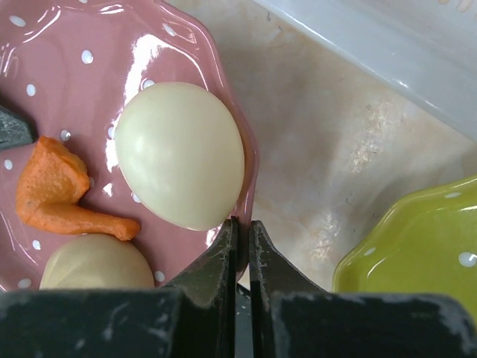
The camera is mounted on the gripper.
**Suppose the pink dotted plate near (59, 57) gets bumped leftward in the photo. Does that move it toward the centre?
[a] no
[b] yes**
[a] no

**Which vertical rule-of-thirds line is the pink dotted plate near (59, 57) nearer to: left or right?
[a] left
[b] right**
[a] left

